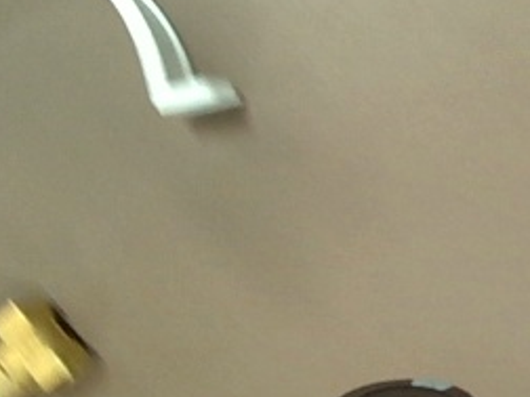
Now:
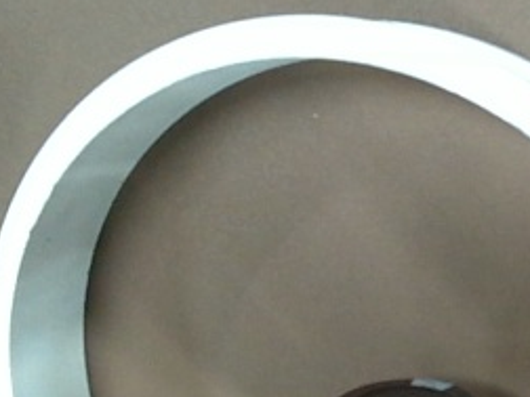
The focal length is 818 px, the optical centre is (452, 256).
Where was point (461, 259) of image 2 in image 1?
[70, 52]
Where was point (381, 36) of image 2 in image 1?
out of view
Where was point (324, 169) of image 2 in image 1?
[6, 7]
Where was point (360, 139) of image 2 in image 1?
out of view
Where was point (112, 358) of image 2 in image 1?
out of view
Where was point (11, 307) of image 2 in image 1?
out of view
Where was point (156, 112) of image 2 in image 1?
out of view
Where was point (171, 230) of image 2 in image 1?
out of view
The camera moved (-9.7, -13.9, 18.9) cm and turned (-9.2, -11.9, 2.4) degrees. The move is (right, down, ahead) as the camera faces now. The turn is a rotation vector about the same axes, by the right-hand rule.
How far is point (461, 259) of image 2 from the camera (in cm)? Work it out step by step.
Match in image 1: (70, 52)
Lens distortion: small
Without the rotation = (70, 52) rotated by (9.2, 11.9, -2.4) degrees = (237, -61)
Disparity in y = -61 - 259 = -320 px
Pixels from centre = -61 - 256 = -317 px
Depth = (focal length * move down - pixels from centre * move ahead) / disparity = (818 * (-13.9) - (-317) * 18.9) / (-320) = (-11370.2 - (-5991.3)) / (-320) = -5378.9 / (-320) = 16.8 cm
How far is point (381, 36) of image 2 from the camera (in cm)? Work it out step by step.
Match in image 1: out of view, so can't triangulate
Estimated depth ≈ 13.8 cm
